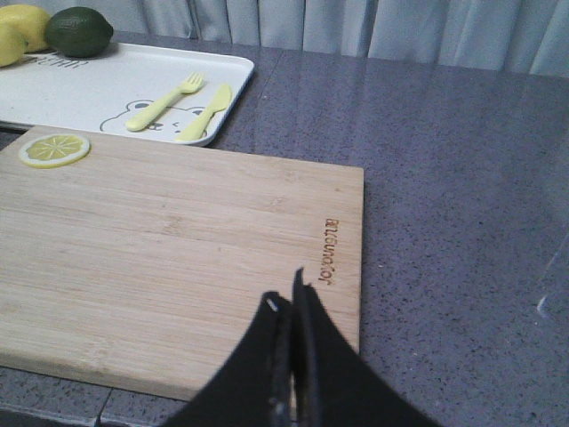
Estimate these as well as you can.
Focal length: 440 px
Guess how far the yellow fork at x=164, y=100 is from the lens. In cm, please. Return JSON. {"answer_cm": 51.7}
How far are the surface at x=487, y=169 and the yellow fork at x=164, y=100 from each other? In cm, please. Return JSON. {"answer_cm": 36.7}
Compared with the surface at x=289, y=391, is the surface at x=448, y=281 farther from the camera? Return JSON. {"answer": true}
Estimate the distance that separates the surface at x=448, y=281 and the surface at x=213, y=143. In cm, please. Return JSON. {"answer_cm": 27.0}
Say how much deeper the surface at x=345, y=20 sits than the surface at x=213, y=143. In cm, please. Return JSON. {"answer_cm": 23.0}
